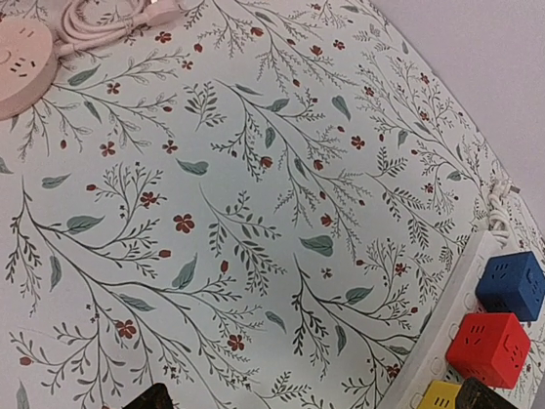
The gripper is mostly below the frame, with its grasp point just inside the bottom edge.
| distance from fingertips to the white power strip at <440, 366> | 0.26 m |
